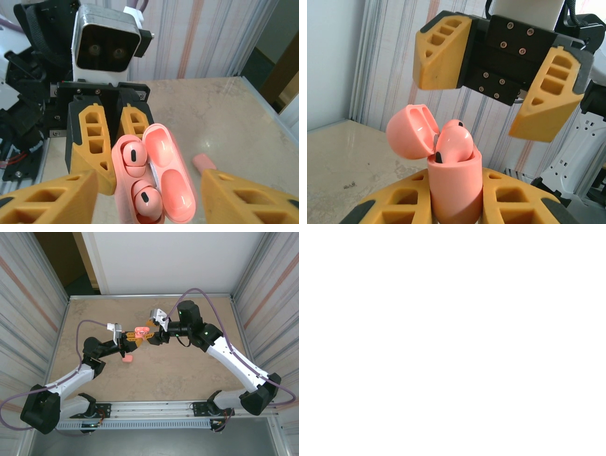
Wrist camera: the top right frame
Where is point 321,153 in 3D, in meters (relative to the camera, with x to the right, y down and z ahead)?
(-0.399, 0.126, 0.541)

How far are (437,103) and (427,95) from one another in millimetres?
54

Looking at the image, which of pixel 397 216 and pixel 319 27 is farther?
pixel 319 27

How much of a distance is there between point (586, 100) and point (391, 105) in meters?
0.712

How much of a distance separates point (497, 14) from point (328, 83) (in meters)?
0.811

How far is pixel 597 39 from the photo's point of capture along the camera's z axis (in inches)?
8.85

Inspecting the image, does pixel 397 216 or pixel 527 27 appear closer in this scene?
pixel 397 216

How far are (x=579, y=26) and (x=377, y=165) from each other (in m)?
0.584

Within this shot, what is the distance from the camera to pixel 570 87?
96 mm

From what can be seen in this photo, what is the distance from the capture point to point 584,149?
1.273ft

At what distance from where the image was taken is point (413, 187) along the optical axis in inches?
2.76

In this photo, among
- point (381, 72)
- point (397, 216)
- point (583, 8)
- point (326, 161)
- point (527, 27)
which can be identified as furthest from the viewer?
point (381, 72)

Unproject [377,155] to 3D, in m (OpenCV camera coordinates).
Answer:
(-0.257, 0.150, 0.606)

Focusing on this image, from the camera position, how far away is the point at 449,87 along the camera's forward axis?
0.149 m

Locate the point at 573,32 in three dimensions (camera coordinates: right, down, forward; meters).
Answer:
(0.139, -0.092, 0.211)

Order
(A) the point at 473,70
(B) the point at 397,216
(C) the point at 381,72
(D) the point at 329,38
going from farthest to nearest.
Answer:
1. (C) the point at 381,72
2. (D) the point at 329,38
3. (A) the point at 473,70
4. (B) the point at 397,216

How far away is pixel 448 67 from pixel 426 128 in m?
0.066

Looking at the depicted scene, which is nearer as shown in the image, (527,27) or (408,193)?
(408,193)

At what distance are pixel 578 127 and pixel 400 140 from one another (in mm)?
454

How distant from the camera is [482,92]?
6.90 inches

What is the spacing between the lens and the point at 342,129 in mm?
703

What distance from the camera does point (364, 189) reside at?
0.455 metres

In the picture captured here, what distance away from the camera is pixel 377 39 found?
770 mm
